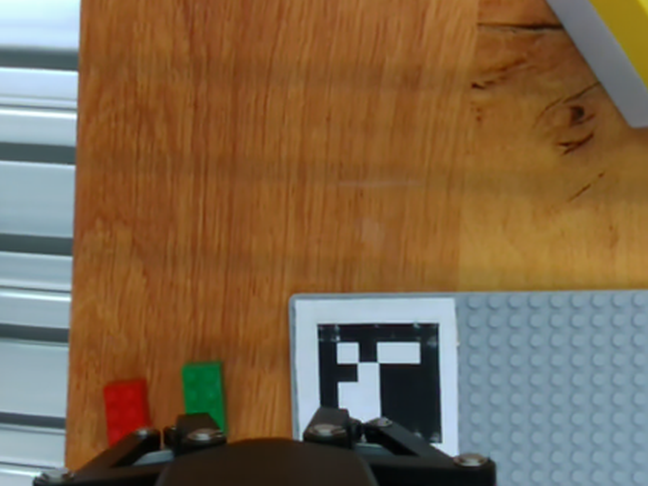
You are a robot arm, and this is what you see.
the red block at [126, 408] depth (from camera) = 28.6 cm
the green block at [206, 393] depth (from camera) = 28.5 cm
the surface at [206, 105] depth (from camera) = 28.8 cm
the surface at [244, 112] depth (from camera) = 28.8 cm
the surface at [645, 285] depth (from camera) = 28.9 cm
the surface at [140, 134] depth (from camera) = 28.9 cm
